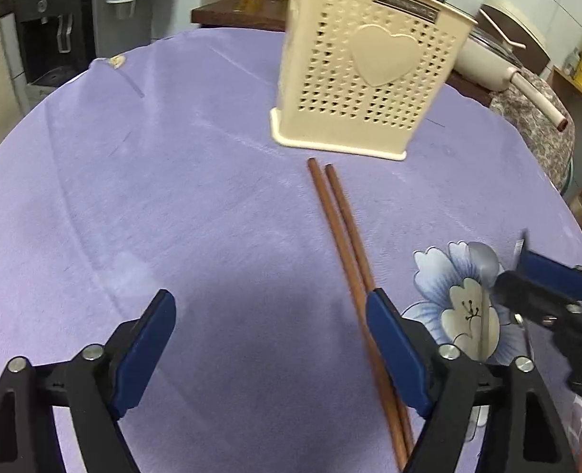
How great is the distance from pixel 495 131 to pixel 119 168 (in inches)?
20.14

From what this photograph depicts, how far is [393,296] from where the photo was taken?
0.176 metres

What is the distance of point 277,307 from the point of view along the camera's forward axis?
15.7 cm

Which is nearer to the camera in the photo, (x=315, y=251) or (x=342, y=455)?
(x=342, y=455)

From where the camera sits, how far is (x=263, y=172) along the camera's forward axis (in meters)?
0.215

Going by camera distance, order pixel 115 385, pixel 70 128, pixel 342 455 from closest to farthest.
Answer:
pixel 115 385
pixel 342 455
pixel 70 128

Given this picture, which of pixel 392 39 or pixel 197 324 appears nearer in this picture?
pixel 197 324

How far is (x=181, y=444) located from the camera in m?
0.104

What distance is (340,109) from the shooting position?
218mm

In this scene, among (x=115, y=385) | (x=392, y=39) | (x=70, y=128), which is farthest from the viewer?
(x=70, y=128)

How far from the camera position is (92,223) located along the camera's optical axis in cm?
15.8

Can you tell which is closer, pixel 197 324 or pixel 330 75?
pixel 197 324

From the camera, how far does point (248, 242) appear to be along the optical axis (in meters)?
0.178

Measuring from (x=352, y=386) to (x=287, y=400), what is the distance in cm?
3.5

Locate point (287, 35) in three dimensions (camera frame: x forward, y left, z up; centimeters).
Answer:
(19.4, 0.0, 15.9)

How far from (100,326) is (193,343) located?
5.2 centimetres

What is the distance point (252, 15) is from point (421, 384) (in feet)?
2.417

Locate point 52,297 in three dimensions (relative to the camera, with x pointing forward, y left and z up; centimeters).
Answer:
(12.5, 13.6, -3.9)

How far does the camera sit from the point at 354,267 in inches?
7.03

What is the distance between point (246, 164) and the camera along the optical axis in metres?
0.216

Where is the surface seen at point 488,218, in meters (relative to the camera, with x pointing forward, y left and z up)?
(0.242, -0.196, 0.014)

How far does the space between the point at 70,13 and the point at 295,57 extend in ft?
2.026

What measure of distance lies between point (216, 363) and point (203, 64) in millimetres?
329
